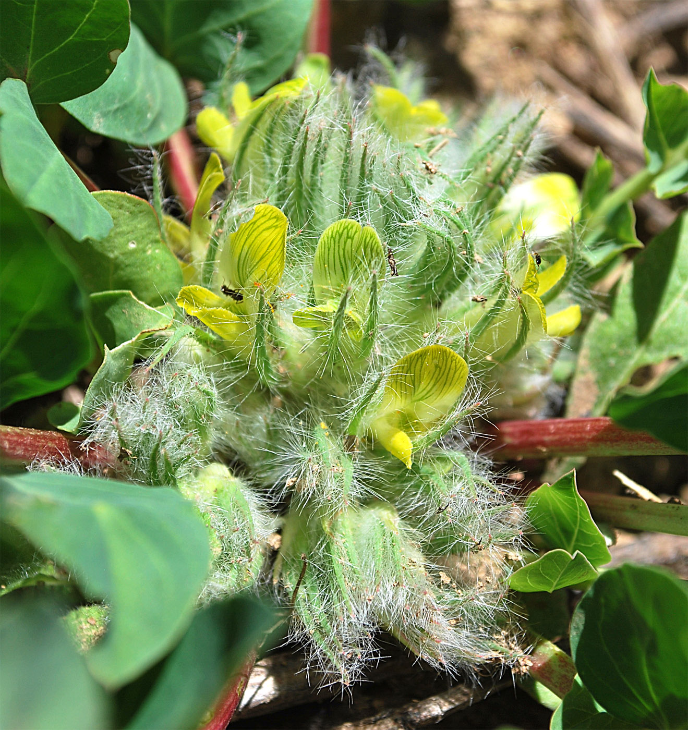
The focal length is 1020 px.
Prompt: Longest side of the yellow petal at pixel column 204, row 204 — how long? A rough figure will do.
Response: Measured along its longest side, the yellow petal at pixel column 204, row 204 is about 2 centimetres.

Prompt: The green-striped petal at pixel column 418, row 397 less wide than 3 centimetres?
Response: Yes.

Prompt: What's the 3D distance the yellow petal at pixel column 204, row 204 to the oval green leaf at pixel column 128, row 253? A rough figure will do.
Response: Measured in 3D, the distance from the yellow petal at pixel column 204, row 204 to the oval green leaf at pixel column 128, row 253 is 2 centimetres.

